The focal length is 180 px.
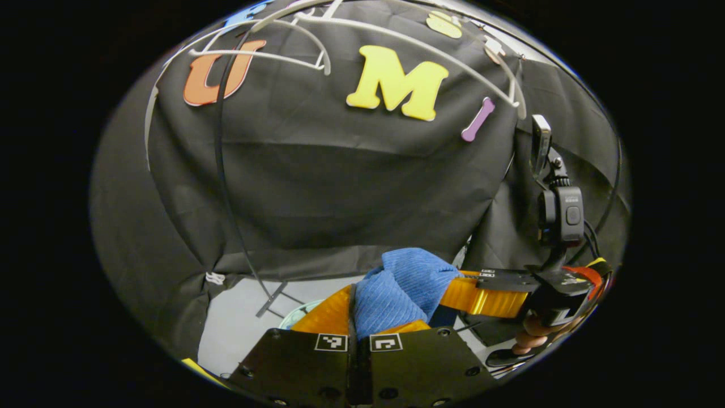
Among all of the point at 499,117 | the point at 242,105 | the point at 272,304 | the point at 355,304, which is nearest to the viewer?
the point at 355,304

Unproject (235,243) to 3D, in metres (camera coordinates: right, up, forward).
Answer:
(-0.591, -0.193, 0.681)

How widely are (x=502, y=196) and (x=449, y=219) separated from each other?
1.050ft

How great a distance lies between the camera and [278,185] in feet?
1.904

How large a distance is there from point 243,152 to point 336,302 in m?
0.589

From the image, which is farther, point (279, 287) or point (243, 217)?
point (279, 287)

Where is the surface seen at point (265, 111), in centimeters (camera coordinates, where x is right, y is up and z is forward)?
(-29.3, 32.9, 42.2)

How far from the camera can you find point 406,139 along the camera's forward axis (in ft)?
1.962

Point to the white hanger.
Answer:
(383, 30)

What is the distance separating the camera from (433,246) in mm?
894

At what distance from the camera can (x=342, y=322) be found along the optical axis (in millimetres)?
84

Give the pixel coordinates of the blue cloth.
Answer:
(399,286)

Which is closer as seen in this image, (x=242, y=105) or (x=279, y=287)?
(x=242, y=105)

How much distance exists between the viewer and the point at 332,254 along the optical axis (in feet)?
2.781

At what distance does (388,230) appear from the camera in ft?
2.809

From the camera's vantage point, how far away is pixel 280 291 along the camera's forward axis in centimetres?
76.1

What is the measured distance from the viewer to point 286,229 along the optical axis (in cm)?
69.9

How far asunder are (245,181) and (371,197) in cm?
48.4

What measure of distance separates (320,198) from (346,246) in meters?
0.331
